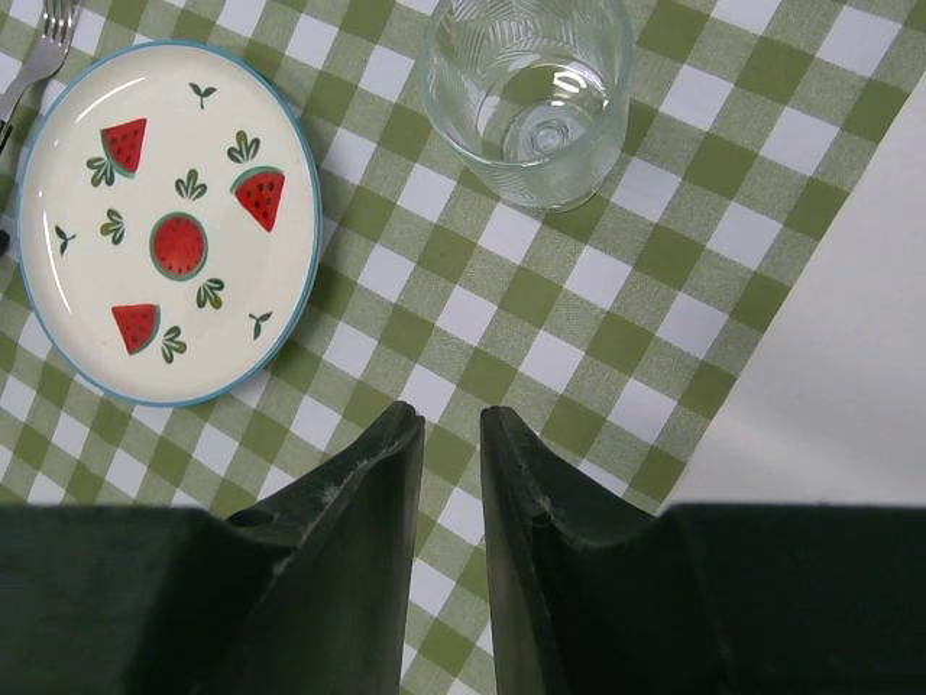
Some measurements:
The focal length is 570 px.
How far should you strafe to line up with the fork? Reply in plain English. The off-center distance of the fork from the gripper centerline is 258 millimetres left.
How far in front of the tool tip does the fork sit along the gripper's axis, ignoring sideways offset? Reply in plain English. Looking down the gripper's axis, the fingertips are behind the fork by 288 millimetres.
